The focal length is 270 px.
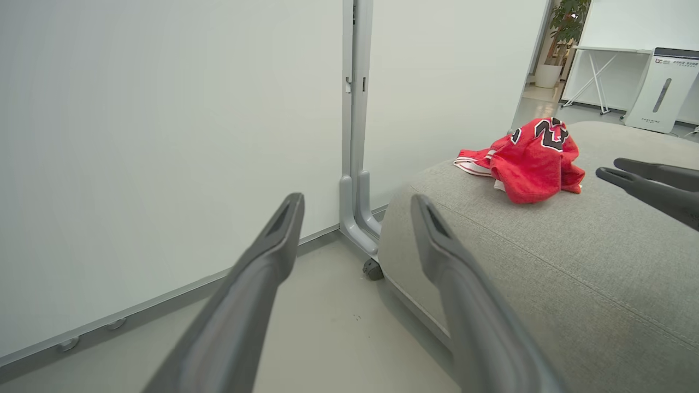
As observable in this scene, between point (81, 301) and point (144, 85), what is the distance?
42.3 cm

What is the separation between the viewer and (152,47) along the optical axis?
403 mm

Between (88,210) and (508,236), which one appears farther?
(88,210)

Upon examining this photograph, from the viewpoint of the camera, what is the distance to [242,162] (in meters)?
0.565

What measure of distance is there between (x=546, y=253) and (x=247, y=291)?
1.335 feet

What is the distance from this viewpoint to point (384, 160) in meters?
0.838

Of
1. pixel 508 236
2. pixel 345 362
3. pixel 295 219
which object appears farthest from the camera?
pixel 345 362

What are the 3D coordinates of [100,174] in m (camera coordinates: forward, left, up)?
(0.424, 0.413, 0.025)

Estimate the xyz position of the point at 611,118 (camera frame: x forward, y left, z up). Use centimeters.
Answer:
(274.8, -280.4, 76.5)

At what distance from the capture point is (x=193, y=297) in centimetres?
65.4

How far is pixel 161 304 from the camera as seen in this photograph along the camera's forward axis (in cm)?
63.0

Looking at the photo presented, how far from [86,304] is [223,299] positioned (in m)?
0.661

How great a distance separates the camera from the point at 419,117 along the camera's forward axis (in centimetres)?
85.4

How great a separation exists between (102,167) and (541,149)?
69.8cm

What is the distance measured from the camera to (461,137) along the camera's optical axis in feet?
3.439

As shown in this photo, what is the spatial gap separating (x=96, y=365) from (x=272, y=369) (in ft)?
1.164

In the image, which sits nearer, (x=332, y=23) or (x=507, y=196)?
(x=507, y=196)

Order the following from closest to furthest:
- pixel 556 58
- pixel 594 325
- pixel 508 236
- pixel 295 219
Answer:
pixel 295 219
pixel 594 325
pixel 508 236
pixel 556 58

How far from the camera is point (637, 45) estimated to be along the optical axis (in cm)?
249.1

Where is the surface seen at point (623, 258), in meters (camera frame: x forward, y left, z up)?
(0.317, -0.340, -0.086)

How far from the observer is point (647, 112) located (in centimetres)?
234.2

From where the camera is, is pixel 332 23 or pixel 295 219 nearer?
pixel 295 219

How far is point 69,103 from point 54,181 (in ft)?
0.410
